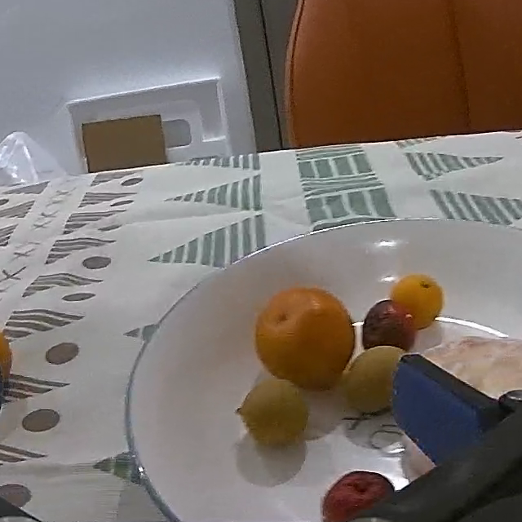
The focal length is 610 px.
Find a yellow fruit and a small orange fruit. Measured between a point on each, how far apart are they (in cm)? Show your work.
Yellow fruit: at (273, 411), depth ≈ 21.2 cm
Small orange fruit: at (305, 337), depth ≈ 23.2 cm
Gap in the image plane ≈ 2.8 cm
Depth gap = 23.2 - 21.2 = 2.0 cm
Total distance = √(gap in the image plane² + depth gap²) = √(2.8² + 2.0²) = 3.4 cm
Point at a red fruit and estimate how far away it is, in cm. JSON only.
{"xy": [355, 492], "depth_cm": 17.2}
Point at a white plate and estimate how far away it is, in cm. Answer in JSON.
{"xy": [509, 282], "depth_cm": 25.1}
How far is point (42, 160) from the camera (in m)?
1.751
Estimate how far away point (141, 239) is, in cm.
40.9
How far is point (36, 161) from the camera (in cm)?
171.9
